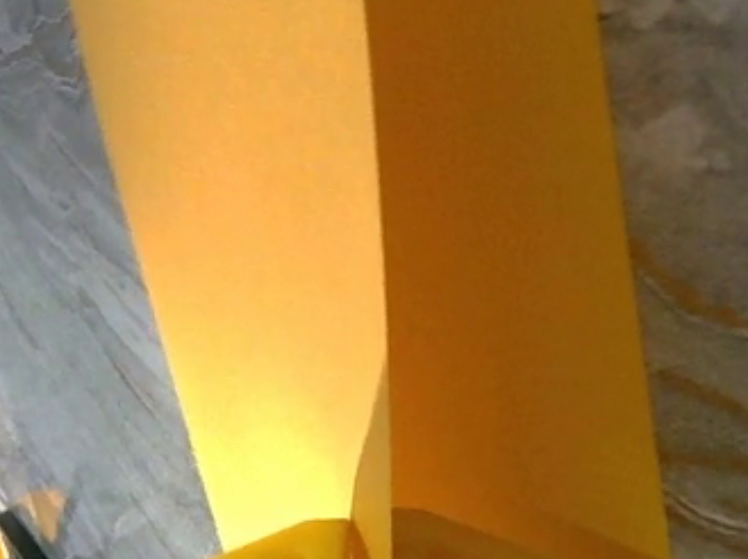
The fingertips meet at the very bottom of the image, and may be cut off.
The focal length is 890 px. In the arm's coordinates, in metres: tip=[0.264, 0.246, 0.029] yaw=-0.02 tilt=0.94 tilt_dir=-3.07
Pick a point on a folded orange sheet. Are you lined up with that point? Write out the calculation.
Folded orange sheet: pixel (310, 14)
Spot straight below the gripper: (476, 485)
Gap right in the image ≈ -0.019 m
Gap up in the image ≈ 0.052 m
Image right, in the arm's axes = (cos(yaw), sin(yaw)) = (cos(-0.02), sin(-0.02)) = (1.000, -0.020)
Image up, in the arm's axes = (-sin(yaw), cos(yaw)) = (0.020, 1.000)
Move = gap right × image right + gap up × image up = -0.019 × (1.000, -0.020) + 0.052 × (0.020, 1.000) = (-0.018, 0.052) m
Target = tip + move = (0.264, 0.246) + (-0.018, 0.052) = (0.246, 0.298) m
Length of the move = √((-0.018)² + 0.052²) = 0.055 m
Lined up (within 0.02 m)? 0.055 ≥ 0.02, so no
